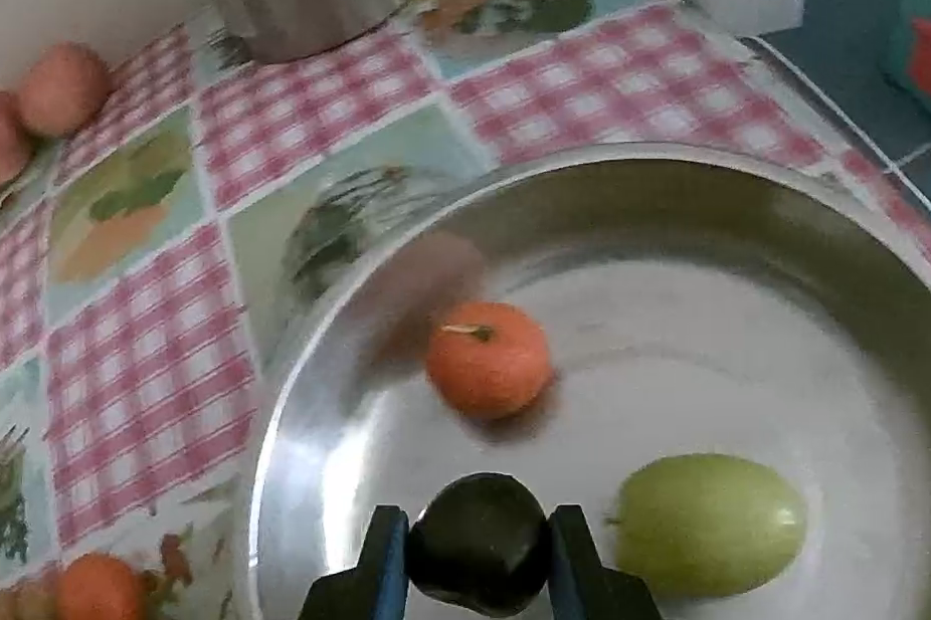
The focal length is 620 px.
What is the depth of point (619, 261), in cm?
20.3
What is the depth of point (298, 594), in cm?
17.0
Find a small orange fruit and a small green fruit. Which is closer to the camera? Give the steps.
Small orange fruit: at (487, 362), depth: about 17.7 cm
Small green fruit: at (705, 526), depth: about 13.6 cm
Depths: 13.6 < 17.7
Closer: small green fruit
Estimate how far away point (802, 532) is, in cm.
13.4
